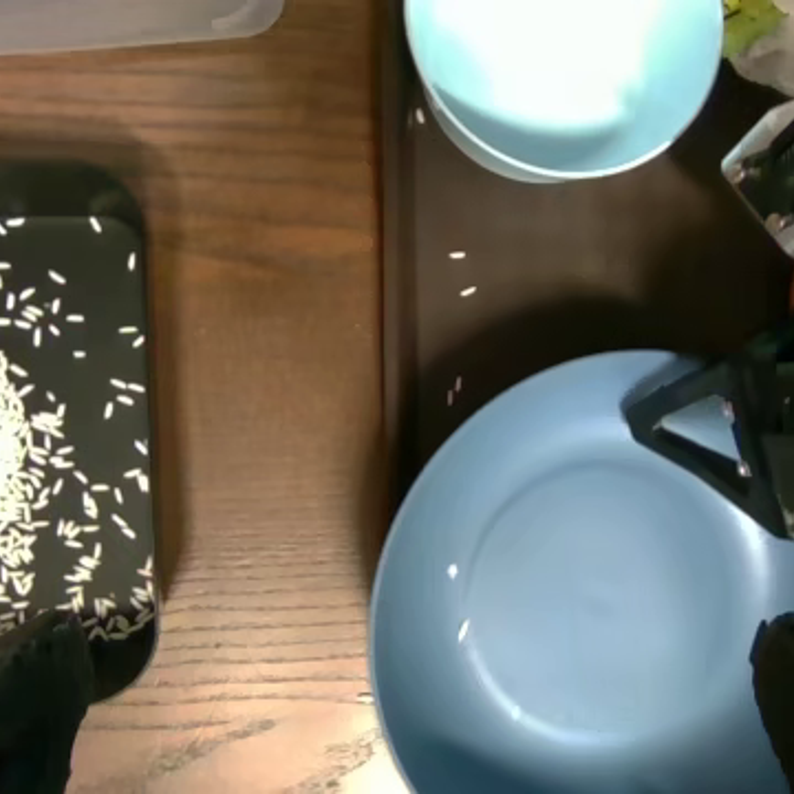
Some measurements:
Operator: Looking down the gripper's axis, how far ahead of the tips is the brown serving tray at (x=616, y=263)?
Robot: About 229 mm
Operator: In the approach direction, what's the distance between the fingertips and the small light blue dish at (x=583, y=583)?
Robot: About 165 mm
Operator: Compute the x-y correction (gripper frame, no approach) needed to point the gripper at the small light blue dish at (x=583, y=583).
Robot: Right 65 mm, down 130 mm
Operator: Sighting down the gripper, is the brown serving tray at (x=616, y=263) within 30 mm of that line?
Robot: Nope
